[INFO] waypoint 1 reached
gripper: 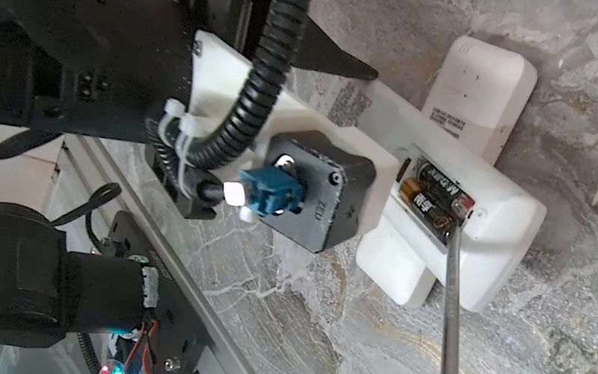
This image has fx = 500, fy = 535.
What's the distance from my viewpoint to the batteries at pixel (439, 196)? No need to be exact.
216 millimeters

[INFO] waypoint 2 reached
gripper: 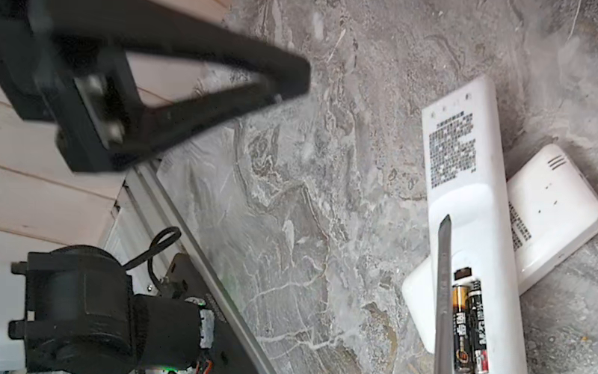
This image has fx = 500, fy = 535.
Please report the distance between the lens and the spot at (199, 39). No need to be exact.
178 millimeters

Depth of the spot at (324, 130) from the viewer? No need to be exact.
450 millimeters

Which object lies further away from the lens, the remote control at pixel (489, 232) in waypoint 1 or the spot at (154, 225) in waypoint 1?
the spot at (154, 225) in waypoint 1

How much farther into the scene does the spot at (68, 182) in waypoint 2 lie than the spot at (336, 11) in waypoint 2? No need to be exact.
267 millimeters

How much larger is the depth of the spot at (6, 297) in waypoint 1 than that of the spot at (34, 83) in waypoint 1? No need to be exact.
180 millimeters

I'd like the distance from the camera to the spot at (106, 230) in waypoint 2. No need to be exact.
779 millimeters

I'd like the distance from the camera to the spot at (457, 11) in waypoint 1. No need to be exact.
287 millimeters

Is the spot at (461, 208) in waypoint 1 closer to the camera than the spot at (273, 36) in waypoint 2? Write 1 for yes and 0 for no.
1

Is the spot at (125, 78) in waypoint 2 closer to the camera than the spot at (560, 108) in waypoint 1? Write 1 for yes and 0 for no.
1

